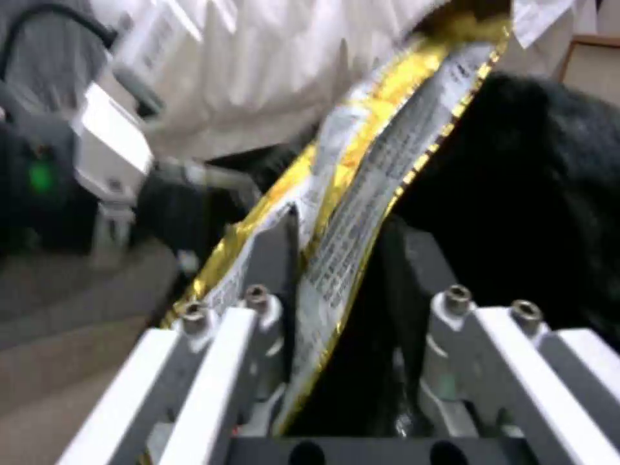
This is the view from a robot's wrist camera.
The distance from the camera to the spot at pixel (265, 129) is 20in.
Between the spot at pixel (333, 70) and the spot at pixel (512, 59), the distance is 19in.
Weighing the spot at pixel (227, 60) against the spot at pixel (340, 216) for camera distance, the nearer is the spot at pixel (340, 216).
The depth of the spot at pixel (350, 75) is 22in.
From the lens, the spot at pixel (333, 70) is about 21in away.
Out of the spot at pixel (512, 59) and the spot at pixel (365, 127), the one further from the camera is the spot at pixel (512, 59).
